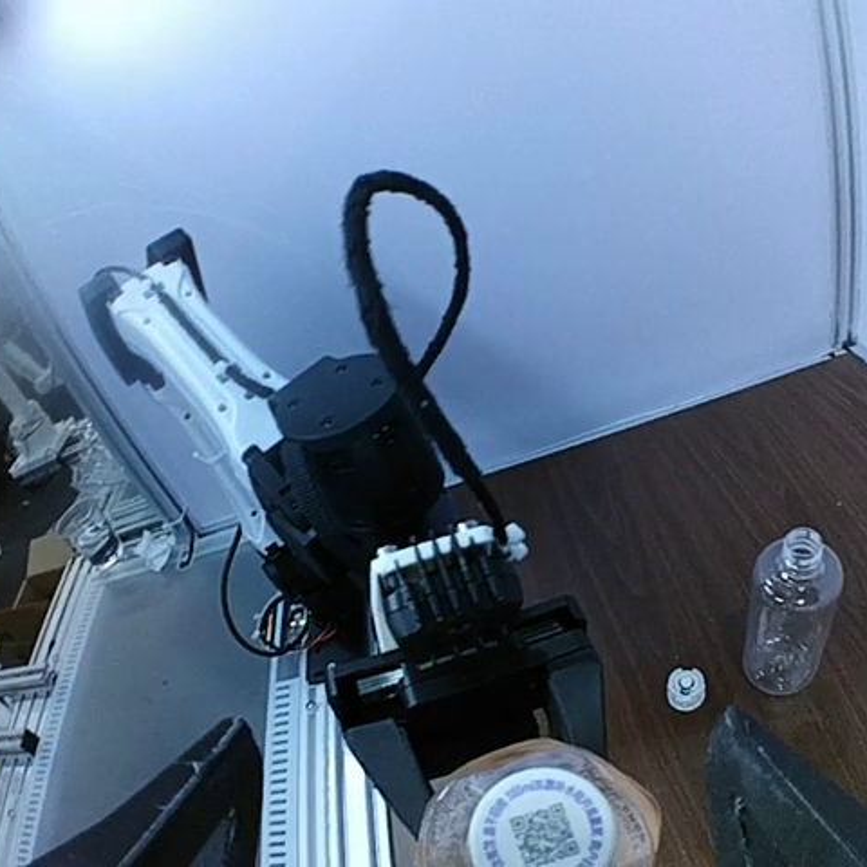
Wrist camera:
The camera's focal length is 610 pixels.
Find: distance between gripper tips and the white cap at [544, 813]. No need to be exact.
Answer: 1 inch.
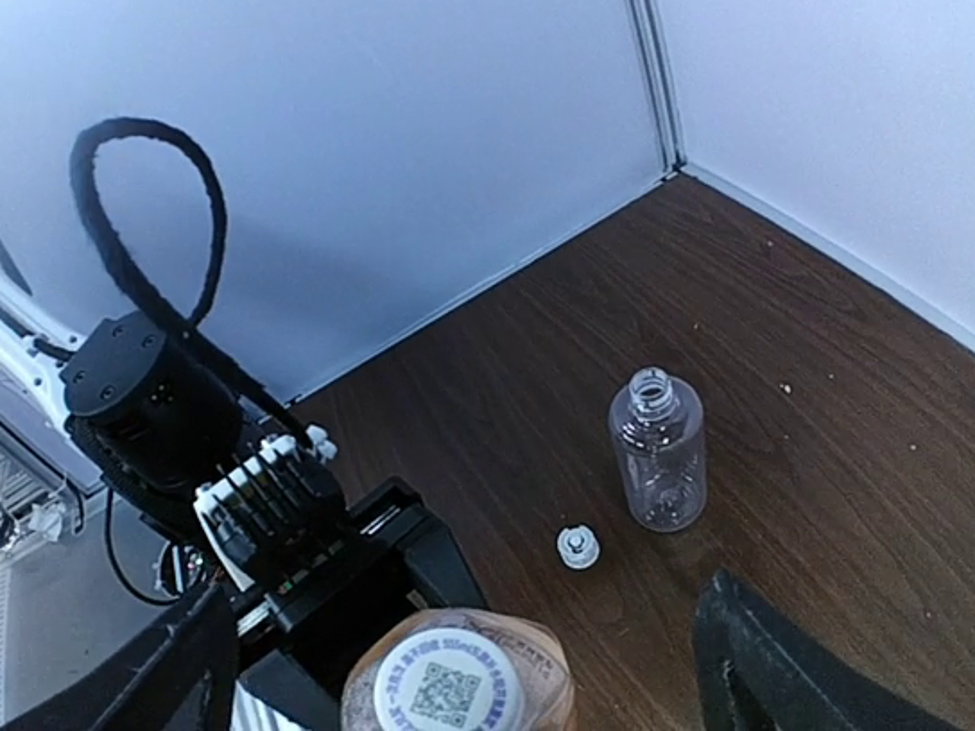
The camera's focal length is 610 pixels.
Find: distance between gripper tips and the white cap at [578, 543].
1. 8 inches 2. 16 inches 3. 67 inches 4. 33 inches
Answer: 2
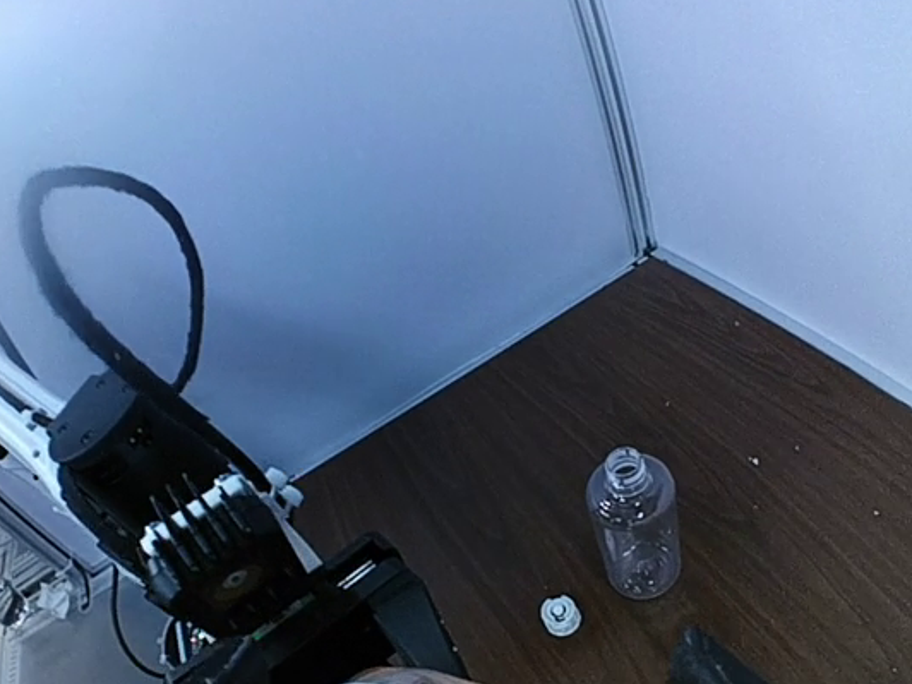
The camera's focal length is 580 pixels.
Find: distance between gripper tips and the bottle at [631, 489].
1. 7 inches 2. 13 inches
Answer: 2
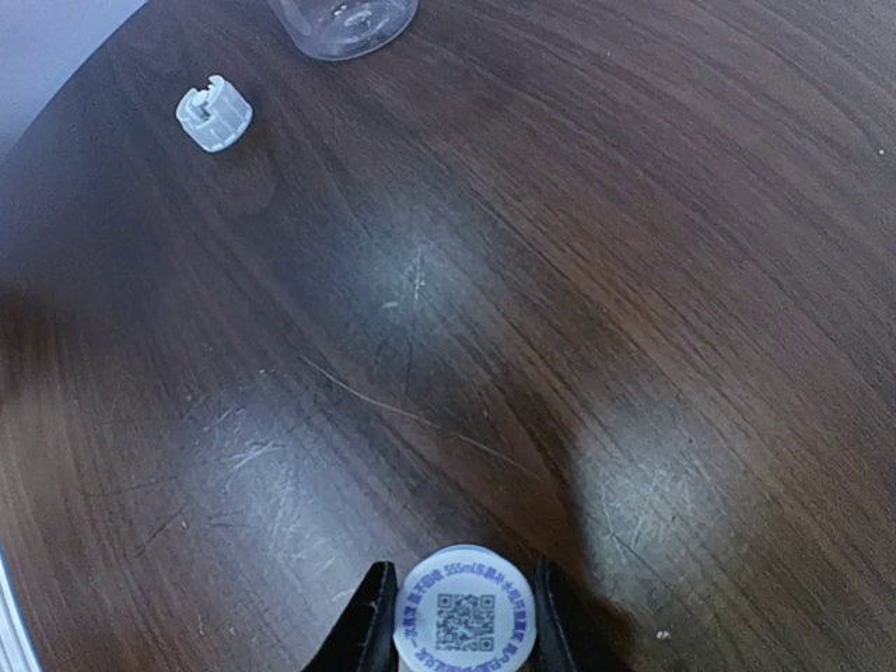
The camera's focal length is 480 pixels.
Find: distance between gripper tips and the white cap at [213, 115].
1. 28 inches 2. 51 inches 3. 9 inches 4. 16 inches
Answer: 3
